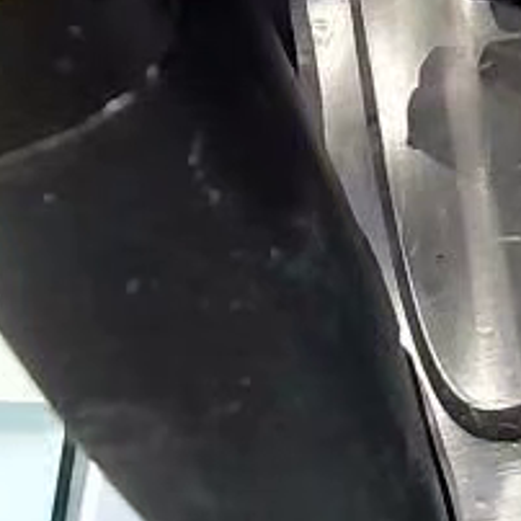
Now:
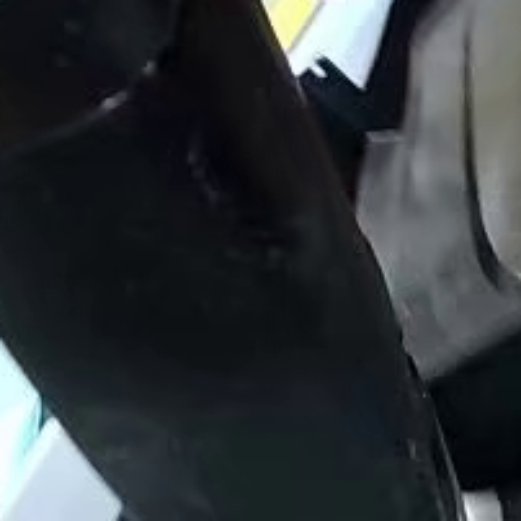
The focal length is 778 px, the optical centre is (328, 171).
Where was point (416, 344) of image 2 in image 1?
hidden
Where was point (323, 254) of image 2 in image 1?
on the gripper
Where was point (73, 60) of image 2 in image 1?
on the gripper
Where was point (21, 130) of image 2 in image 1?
on the gripper
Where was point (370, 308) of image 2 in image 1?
on the gripper
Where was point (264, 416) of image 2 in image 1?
on the gripper
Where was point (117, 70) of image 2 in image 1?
on the gripper
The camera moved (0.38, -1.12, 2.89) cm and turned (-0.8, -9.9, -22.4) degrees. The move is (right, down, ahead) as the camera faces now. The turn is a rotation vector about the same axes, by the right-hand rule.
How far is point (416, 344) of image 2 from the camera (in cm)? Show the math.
Match in image 1: hidden, so can't triangulate
Depth by eye ~ 12.3 cm
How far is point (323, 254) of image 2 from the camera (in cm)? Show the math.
Match in image 1: it moves with the camera, so can't triangulate
Depth by eye ~ 6.7 cm
